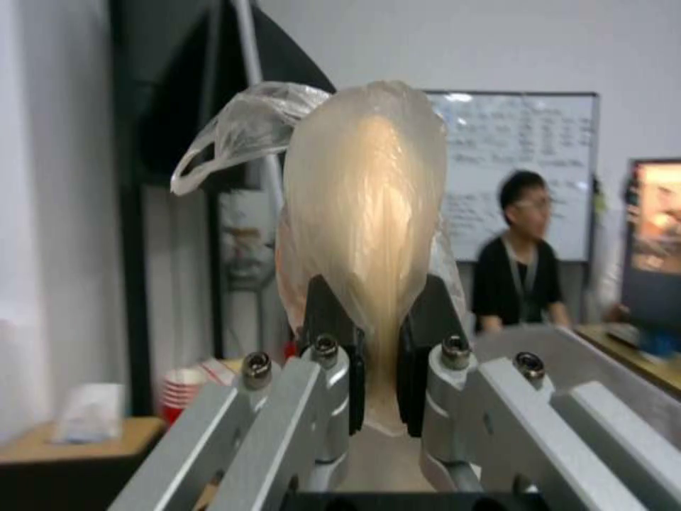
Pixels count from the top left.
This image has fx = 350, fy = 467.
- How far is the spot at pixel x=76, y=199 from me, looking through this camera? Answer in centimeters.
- About 69.5 cm
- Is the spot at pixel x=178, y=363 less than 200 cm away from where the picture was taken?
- Yes
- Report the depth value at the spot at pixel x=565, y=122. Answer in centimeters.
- About 233.2 cm
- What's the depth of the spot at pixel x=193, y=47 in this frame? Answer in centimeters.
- About 82.8 cm
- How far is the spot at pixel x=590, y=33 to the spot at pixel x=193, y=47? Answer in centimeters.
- About 262.7 cm
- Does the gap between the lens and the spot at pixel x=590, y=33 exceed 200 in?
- No
